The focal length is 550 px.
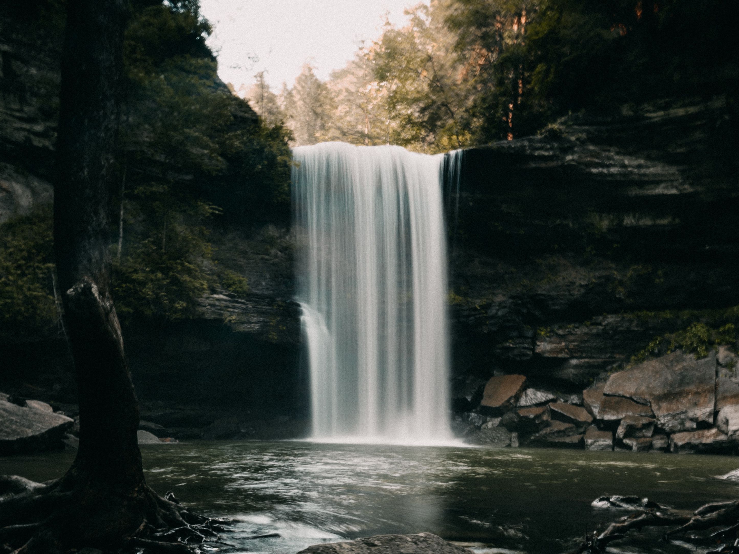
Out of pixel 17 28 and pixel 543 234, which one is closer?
pixel 17 28

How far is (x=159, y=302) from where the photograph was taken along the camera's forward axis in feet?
57.3

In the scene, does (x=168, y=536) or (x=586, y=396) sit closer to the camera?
(x=168, y=536)

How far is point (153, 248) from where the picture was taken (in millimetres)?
18670

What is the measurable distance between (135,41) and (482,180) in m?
13.7

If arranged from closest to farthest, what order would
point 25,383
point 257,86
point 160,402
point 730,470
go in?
point 730,470 < point 25,383 < point 160,402 < point 257,86

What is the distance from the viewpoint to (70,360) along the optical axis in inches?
655

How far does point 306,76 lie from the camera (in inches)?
2399

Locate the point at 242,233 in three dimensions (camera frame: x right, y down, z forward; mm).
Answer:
(-5131, -1777, 22500)

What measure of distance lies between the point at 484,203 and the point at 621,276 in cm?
627

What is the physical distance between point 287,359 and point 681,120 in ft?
54.0

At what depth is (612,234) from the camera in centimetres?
2202

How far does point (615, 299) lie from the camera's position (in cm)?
2188

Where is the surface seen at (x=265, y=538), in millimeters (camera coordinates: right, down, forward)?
(-982, 2464, 5229)

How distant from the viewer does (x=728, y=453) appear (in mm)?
15346

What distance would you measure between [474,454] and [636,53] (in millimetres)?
16523

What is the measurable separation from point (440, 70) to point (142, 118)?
62.1 ft

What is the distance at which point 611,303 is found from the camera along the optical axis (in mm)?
21879

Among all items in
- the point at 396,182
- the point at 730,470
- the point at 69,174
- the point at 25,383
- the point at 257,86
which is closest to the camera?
the point at 69,174

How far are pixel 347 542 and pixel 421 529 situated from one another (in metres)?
1.81

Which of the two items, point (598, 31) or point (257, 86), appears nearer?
point (598, 31)

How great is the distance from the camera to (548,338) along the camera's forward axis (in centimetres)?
2135

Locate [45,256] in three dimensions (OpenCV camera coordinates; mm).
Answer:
(-9496, -593, 16309)
